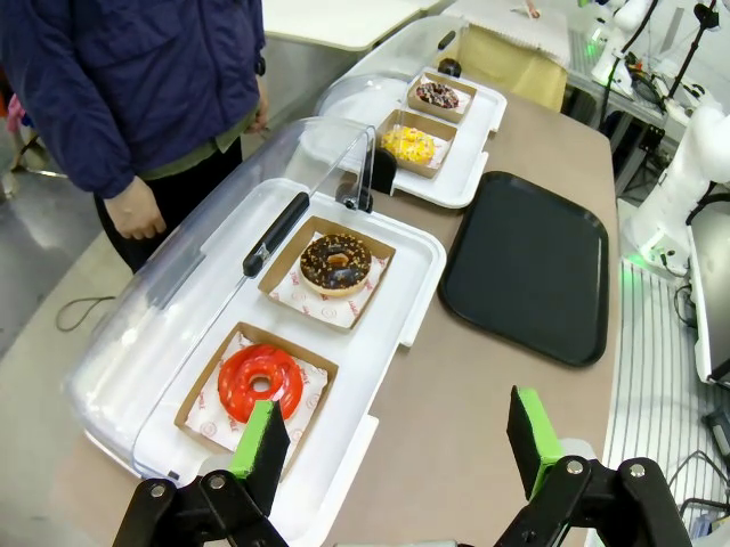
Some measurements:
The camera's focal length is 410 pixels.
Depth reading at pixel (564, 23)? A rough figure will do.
5 feet

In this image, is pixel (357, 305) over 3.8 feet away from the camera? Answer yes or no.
no

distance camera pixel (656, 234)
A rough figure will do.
3 feet

